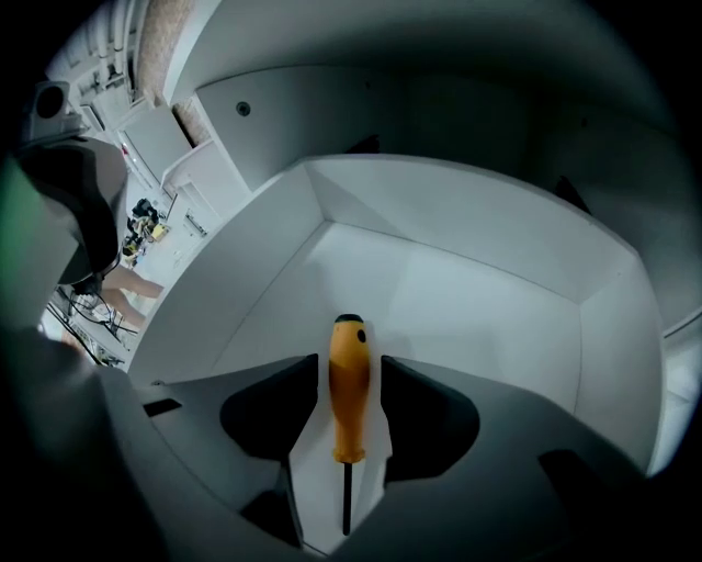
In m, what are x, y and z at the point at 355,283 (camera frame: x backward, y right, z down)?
(-0.141, 0.004, 0.005)

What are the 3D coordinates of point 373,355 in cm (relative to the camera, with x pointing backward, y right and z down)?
(-10.9, 1.6, 5.4)

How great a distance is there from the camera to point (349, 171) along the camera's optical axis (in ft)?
0.421

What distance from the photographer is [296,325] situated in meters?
0.130

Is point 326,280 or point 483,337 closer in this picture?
point 483,337

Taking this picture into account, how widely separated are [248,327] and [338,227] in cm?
13.7

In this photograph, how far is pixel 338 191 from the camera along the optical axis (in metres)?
0.150

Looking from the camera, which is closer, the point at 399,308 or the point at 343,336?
the point at 343,336

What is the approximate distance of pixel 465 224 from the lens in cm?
11.2

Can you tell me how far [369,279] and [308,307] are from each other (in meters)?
0.057

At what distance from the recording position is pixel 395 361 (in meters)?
0.081

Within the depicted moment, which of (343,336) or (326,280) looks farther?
(326,280)

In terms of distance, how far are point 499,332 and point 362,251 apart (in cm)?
13.5

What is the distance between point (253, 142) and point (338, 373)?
192mm

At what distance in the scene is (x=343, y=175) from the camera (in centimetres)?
13.3

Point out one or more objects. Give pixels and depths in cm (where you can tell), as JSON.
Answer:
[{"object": "thin dark shaft", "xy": [346, 499]}, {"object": "open white drawer", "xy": [471, 274], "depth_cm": 12.5}, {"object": "screwdriver", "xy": [349, 384], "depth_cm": 9.1}]

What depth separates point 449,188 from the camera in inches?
3.91

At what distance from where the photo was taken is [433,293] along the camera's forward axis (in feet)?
0.406
